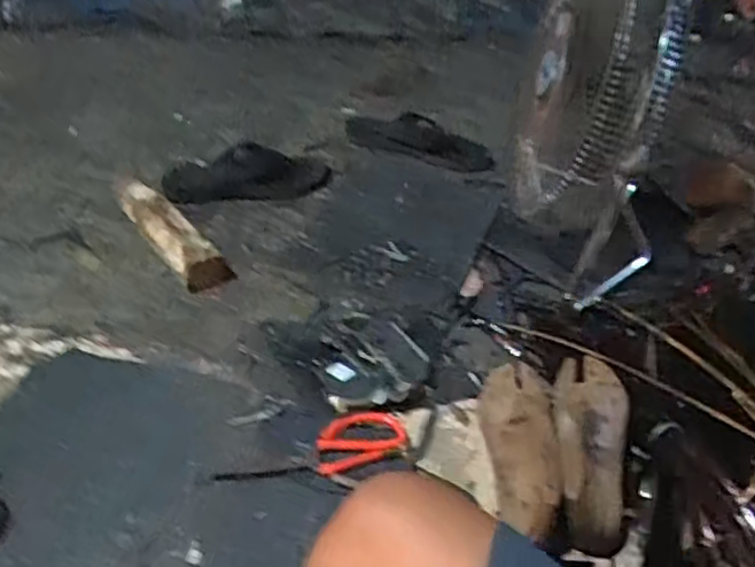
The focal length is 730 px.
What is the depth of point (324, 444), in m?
0.746
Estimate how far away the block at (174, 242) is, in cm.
105.8
